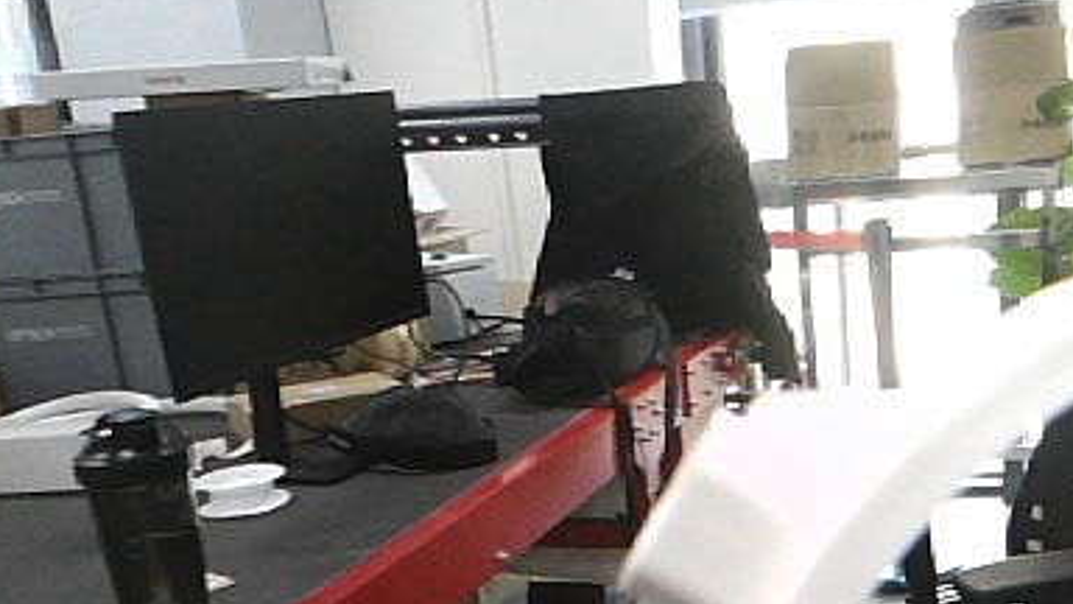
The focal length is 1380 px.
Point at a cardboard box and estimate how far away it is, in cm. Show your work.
Pixel: (842, 82)
Endpoints: (840, 46), (844, 175)
Apparent span = √((844 - 840)² + (175 - 46)²) = 129 px
Physical span ≈ 26.8 cm
Depth = focal length · physical span / apparent span = 1380 · 26.8 / 129 = 286.7 cm
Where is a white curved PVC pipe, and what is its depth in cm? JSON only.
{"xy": [803, 493], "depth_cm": 9.6}
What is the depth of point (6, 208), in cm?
197.3
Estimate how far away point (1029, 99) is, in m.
2.958
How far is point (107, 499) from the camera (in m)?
0.942
